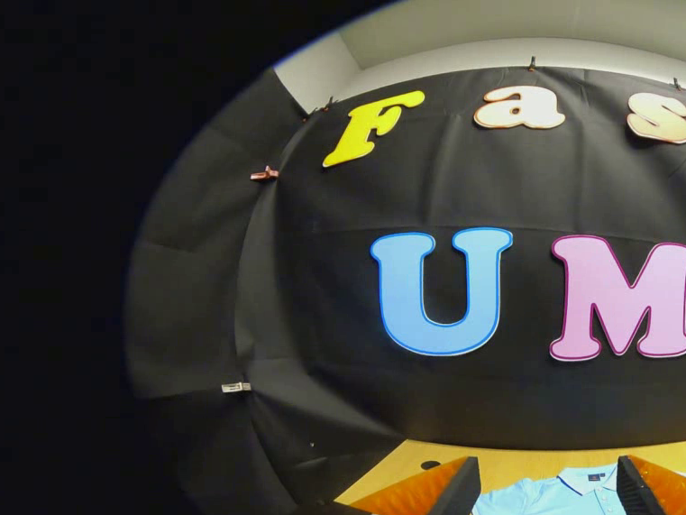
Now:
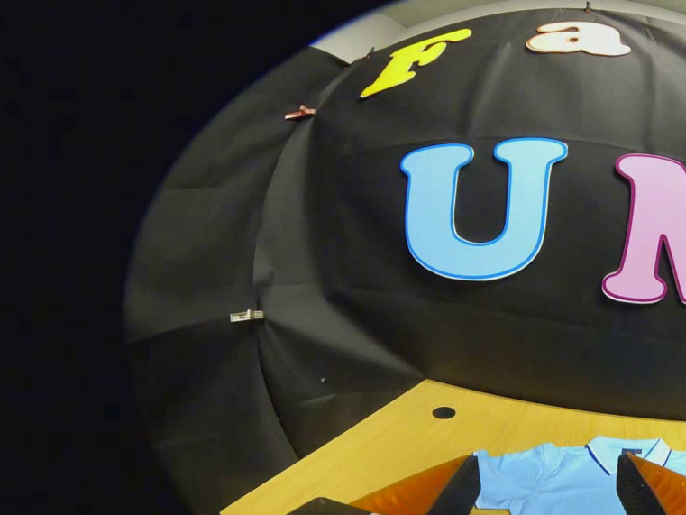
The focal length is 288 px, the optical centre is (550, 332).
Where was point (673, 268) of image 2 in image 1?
[604, 328]
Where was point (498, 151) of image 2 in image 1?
[456, 242]
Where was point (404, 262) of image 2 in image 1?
[380, 340]
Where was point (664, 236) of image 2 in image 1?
[594, 304]
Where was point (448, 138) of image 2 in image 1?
[411, 226]
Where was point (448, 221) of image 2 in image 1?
[418, 306]
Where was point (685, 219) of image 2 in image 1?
[610, 287]
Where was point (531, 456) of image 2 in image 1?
[514, 490]
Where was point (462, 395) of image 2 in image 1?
[443, 450]
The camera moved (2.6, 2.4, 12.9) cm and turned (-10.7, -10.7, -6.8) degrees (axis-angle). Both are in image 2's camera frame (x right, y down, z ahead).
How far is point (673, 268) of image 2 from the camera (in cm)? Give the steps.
Match in image 1: (604, 328)
Lens distortion: too large to triangulate
Depth by eye ≈ 46.5 cm
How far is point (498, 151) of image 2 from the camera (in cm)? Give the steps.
Match in image 1: (456, 242)
Lens distortion: too large to triangulate
Depth by eye ≈ 43.2 cm
